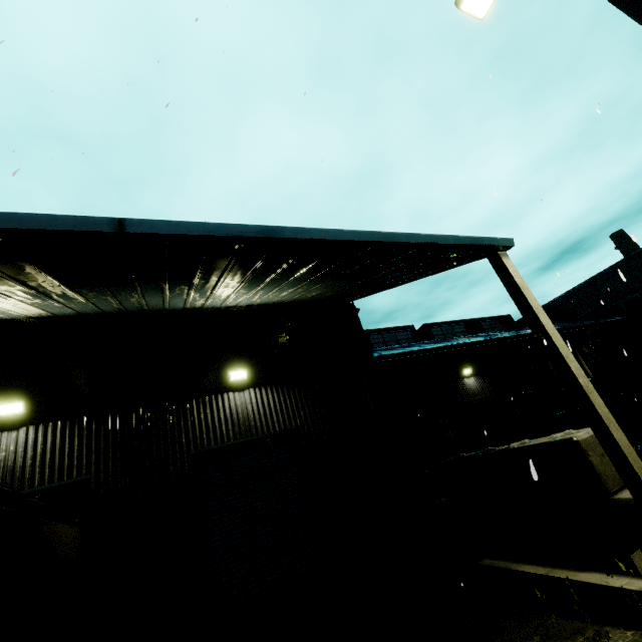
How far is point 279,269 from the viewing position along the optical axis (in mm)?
5695

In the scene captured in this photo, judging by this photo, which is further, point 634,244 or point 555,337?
point 634,244

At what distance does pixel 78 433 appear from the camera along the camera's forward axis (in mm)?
7477

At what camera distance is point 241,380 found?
941 cm

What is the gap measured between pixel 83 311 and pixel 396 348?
12272 millimetres

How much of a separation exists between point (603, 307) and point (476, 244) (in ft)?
88.7

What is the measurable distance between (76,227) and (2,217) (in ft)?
1.93

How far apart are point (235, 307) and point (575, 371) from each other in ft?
27.1

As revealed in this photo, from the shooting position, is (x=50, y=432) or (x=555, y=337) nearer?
(x=555, y=337)

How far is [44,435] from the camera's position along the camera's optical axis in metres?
7.24

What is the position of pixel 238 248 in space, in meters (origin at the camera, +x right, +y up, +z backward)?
(-1.10, 0.97, -4.28)

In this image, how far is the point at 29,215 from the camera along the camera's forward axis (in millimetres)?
3203

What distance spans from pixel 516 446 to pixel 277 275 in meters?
6.16

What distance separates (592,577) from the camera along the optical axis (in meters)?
5.12

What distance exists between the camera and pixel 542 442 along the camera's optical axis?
617cm

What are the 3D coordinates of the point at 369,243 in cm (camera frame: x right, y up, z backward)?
(75, 120, -497)

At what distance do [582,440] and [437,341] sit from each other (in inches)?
498

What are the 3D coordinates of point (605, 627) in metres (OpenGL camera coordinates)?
(4.24, -4.56, -4.78)

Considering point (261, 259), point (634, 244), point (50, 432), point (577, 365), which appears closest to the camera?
point (261, 259)

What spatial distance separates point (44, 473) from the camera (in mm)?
6930

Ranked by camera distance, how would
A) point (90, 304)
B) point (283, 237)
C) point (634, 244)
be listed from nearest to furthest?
point (283, 237)
point (90, 304)
point (634, 244)

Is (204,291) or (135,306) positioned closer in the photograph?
(204,291)

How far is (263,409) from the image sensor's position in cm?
923
